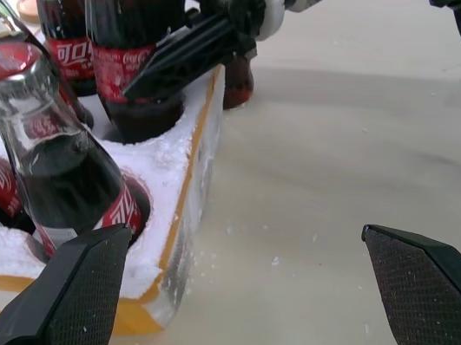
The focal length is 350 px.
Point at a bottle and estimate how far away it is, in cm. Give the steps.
Position in the image: (74, 190)
Endpoints: (12, 166), (86, 131)
Size in pixels = √((86 - 12)² + (166 - 131)²) = 82 px
Actual size ≈ 3.2 cm
Distance = focal length × actual size / size in pixels = 350 × 3.2 / 82 = 13.7 cm
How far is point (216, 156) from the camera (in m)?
0.335
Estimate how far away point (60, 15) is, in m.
0.255
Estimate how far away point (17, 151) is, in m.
0.130
